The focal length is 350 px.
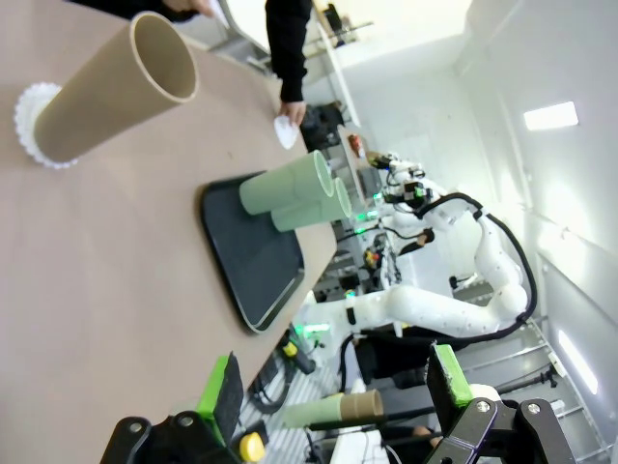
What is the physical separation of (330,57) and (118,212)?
3.659m

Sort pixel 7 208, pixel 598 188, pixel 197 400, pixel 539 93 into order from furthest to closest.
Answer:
pixel 539 93, pixel 598 188, pixel 197 400, pixel 7 208

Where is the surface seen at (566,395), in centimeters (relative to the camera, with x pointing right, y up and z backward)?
(287.8, -176.9, -288.3)

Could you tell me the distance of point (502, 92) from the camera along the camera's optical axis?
11.289ft

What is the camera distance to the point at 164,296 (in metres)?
0.395

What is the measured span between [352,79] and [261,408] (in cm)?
413.6

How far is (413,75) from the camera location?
4.355 metres

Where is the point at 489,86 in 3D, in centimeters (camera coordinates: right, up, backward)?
(224.1, 188.0, -370.3)

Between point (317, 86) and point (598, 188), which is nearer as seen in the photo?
point (598, 188)

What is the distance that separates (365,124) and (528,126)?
2230mm

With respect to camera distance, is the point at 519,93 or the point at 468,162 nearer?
the point at 519,93

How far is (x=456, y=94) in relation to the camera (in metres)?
4.338

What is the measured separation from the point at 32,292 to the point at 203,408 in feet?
0.793

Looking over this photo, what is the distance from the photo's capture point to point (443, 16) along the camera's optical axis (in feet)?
11.041

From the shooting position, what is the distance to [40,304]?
0.235m

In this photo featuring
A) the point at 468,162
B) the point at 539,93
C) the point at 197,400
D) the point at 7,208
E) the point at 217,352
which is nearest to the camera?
the point at 7,208

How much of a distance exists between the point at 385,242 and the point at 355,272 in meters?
0.359

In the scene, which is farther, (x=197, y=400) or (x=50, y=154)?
(x=197, y=400)

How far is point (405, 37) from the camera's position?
3512 millimetres

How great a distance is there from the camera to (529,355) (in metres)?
4.083

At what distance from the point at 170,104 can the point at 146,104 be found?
19mm

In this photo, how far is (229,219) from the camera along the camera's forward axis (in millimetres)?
585

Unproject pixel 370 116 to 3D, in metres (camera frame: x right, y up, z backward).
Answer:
(0.849, 1.680, -4.642)
